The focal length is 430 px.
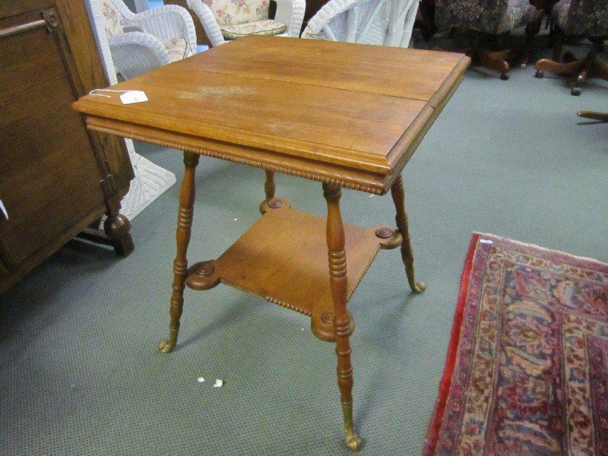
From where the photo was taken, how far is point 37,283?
4.83 ft

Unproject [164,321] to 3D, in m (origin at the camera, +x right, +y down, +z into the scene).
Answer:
(-0.43, 0.29, 1.32)

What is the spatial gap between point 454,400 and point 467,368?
0.11m

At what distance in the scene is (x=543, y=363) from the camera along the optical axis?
1.14 m

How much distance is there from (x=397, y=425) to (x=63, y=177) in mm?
1121

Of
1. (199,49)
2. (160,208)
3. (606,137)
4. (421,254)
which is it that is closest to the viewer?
(421,254)

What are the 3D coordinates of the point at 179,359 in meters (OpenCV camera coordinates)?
(-0.35, 0.37, 1.20)

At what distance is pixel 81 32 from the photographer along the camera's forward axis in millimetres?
1193

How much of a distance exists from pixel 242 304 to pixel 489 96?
94.7 inches

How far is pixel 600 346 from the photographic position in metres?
1.18

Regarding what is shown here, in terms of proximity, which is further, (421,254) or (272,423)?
(421,254)

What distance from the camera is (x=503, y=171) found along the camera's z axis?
2.05m

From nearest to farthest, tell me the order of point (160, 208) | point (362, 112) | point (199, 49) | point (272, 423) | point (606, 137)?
1. point (362, 112)
2. point (272, 423)
3. point (160, 208)
4. point (606, 137)
5. point (199, 49)

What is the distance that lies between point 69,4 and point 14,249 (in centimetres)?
67

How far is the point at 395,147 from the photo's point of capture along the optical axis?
65 cm

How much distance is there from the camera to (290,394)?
3.64 feet

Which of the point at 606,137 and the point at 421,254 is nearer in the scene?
the point at 421,254

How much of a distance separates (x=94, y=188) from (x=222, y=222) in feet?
1.75

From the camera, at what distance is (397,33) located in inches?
99.0

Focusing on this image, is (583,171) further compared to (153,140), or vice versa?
(583,171)

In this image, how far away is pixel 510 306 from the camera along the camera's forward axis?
1304 millimetres

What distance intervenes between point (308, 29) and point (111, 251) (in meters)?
1.37

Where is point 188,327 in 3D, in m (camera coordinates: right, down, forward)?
(-0.35, 0.30, 1.30)
